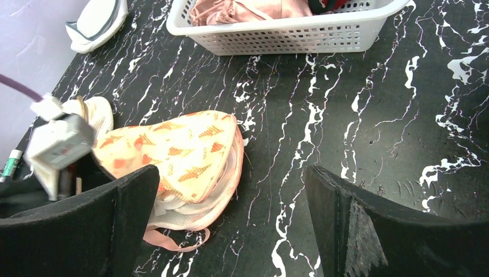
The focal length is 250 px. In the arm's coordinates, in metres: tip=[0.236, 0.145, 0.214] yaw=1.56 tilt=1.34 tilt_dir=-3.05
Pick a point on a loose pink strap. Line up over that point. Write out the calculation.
Loose pink strap: at (162, 239)
Where the gripper would land: (297, 217)
Gap right in the picture ~ -0.203 m
Gap up in the picture ~ -0.020 m
Picture right, in the arm's axes = (cos(yaw), sin(yaw)) = (cos(1.56), sin(1.56)) = (0.011, 1.000)
Picture up, in the arm's axes = (-sin(yaw), cos(yaw)) = (-1.000, 0.011)
Move = gap right * picture right + gap up * picture up = -0.203 * (0.011, 1.000) + (-0.020) * (-1.000, 0.011) = (0.018, -0.203) m
Goal = tip + move = (0.236, 0.145) + (0.018, -0.203) = (0.254, -0.058) m
Length of the move = sqrt(0.018**2 + (-0.203)**2) = 0.204 m
Lined up before moving (within 0.02 m)? 0.204 >= 0.02, so no
